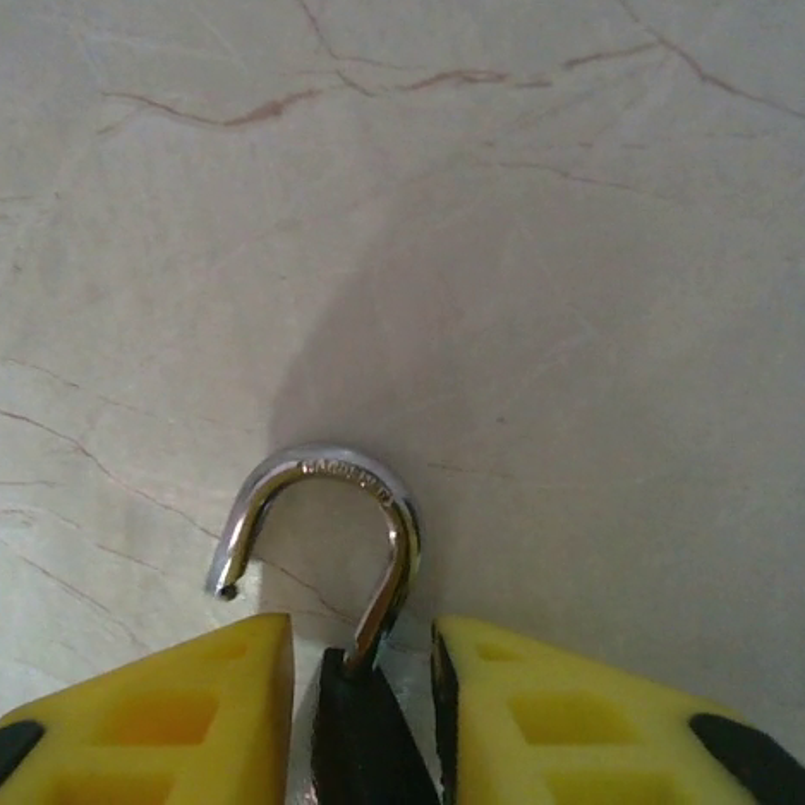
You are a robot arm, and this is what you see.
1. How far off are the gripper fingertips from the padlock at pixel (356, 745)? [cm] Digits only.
1.4
